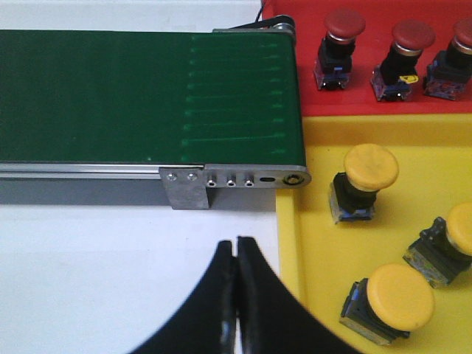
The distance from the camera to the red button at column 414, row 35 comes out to 0.331 meters.
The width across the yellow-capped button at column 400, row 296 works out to 0.036 meters.
